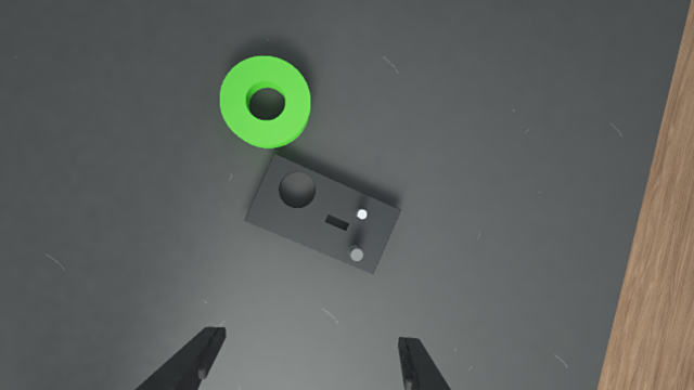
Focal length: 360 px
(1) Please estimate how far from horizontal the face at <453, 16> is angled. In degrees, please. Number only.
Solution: 0
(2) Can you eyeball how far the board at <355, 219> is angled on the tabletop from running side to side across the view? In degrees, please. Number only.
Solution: 24
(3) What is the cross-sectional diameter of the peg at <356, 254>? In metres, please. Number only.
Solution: 0.01
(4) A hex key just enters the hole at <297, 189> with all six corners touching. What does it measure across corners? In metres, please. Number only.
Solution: 0.03
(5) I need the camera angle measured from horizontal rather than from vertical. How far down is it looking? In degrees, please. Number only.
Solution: 83
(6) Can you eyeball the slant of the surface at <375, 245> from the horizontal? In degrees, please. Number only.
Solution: 0
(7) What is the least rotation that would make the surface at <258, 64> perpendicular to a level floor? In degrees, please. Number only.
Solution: 90
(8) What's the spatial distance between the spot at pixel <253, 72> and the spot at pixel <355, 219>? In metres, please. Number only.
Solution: 0.15
